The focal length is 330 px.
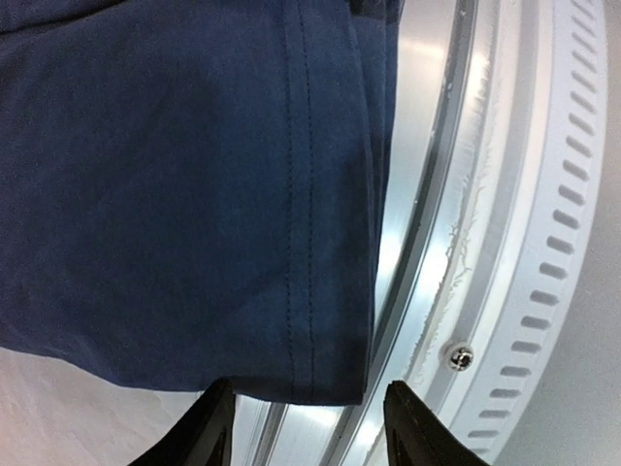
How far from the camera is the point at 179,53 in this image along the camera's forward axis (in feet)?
0.289

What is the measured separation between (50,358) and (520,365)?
7.98 inches

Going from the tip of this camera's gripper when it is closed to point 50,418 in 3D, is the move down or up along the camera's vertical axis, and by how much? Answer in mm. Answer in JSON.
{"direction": "down", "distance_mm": 42}

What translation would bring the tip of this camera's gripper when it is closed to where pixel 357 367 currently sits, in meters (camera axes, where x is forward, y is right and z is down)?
(0.002, 0.015, -0.010)

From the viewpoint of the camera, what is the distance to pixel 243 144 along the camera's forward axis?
95 millimetres

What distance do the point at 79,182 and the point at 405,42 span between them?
0.401 feet

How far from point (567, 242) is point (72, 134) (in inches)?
7.53

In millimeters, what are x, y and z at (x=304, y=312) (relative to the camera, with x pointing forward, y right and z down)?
(92, -1, 24)

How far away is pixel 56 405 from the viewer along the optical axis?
0.109 meters

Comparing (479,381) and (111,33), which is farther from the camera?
(479,381)

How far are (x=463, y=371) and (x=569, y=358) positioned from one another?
0.061 metres

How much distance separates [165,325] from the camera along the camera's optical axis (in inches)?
3.69

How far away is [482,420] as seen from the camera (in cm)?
11.2

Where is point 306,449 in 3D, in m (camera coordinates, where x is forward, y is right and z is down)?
(0.112, -0.001, 0.089)

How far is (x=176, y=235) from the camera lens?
95 mm

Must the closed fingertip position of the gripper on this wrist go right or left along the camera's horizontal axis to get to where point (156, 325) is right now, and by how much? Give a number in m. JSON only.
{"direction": "left", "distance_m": 0.048}

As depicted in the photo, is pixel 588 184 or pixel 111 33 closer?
pixel 111 33

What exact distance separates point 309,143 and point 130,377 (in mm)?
99

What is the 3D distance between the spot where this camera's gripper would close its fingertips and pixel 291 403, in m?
0.009

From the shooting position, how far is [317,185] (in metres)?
0.095

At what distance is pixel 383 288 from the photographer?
107 mm

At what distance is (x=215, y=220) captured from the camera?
95 mm

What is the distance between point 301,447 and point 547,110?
0.167 metres

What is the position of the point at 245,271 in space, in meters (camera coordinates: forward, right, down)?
(0.094, -0.018, 0.013)
